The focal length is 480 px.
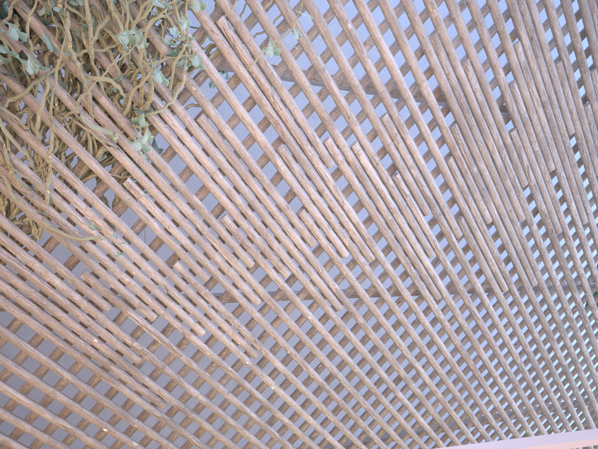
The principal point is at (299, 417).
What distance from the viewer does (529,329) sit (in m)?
2.60

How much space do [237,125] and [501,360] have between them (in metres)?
2.01

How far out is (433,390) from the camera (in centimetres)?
247

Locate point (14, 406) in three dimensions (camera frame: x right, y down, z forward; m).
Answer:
(-1.02, -0.04, 1.72)

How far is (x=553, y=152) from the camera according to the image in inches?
86.3

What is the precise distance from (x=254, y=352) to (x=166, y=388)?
383 mm

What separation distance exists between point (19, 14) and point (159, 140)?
1.48m

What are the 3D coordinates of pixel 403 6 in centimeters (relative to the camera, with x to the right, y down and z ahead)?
(37, -145, 169)

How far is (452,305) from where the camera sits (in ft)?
7.54

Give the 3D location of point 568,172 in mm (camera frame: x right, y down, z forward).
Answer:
(1276, -1160, 2275)

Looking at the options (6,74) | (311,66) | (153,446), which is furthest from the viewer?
(153,446)

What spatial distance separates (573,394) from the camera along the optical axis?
3.09 meters

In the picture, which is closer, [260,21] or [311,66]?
[260,21]

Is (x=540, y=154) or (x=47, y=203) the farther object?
(x=540, y=154)

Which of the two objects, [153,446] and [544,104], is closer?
[544,104]

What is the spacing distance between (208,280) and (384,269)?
0.76 meters

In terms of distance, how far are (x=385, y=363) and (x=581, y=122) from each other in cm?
192

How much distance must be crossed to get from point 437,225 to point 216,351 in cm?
180

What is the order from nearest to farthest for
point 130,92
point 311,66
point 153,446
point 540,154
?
point 130,92 < point 311,66 < point 540,154 < point 153,446

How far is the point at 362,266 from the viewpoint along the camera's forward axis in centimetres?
202

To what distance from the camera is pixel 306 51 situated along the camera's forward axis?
63.6 inches

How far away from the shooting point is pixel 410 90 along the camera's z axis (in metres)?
1.87

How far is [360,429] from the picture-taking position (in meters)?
3.95
